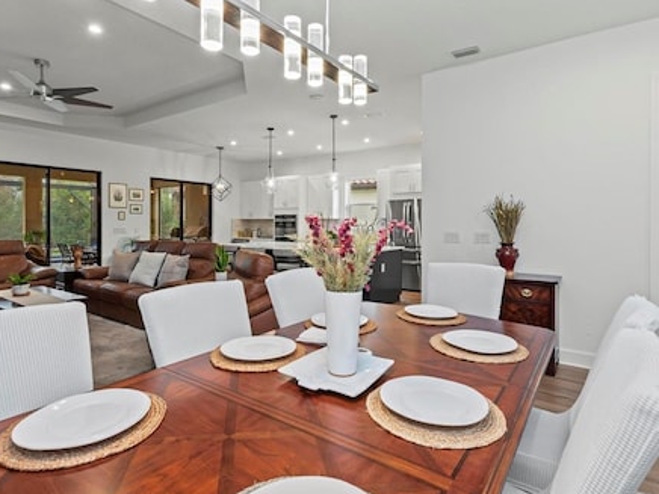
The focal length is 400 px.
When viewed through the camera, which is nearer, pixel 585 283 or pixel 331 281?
pixel 331 281

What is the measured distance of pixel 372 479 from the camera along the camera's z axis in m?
0.82

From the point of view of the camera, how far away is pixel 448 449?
928 mm

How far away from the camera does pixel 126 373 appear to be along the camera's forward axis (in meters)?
3.14

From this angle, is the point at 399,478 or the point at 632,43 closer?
the point at 399,478

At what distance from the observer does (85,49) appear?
368 cm

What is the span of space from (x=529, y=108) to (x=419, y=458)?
3.41 meters

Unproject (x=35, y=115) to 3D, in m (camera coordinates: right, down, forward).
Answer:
(-4.41, -1.98, 5.72)

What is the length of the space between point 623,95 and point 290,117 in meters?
3.78

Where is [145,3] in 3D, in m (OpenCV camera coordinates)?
(-1.26, -1.66, 2.58)

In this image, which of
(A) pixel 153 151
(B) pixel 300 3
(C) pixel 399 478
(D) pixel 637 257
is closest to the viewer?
(C) pixel 399 478

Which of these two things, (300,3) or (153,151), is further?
(153,151)

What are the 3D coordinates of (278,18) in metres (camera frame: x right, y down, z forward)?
(-0.38, -1.72, 2.87)

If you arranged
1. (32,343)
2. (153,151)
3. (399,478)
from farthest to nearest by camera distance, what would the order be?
(153,151) > (32,343) > (399,478)

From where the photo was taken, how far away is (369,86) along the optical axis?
2.15 m

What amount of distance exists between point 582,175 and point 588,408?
9.28 ft

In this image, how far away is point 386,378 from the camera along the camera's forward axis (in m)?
1.32

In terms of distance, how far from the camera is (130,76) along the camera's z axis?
4.47 metres

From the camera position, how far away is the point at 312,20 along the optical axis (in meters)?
2.84

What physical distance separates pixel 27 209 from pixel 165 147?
2614mm

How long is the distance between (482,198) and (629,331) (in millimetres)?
2762

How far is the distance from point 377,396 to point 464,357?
1.65 feet

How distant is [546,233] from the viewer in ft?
11.2
